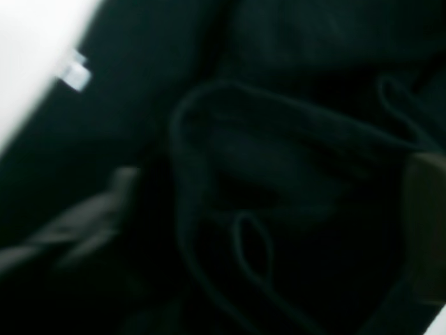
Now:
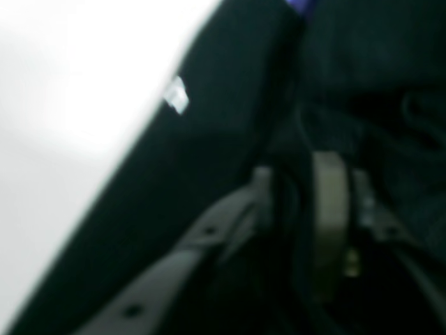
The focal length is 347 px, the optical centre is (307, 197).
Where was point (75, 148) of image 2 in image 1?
out of view
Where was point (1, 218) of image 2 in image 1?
out of view
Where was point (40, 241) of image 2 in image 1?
out of view
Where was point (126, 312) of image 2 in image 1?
on the gripper
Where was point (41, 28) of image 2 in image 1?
out of view
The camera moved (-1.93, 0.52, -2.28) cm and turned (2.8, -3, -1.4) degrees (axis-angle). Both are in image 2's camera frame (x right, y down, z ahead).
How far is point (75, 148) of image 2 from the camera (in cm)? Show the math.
In image 1: out of view, so can't triangulate
Depth by eye: about 14.1 cm
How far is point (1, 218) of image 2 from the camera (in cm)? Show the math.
In image 1: out of view, so can't triangulate
Depth by eye: about 14.0 cm
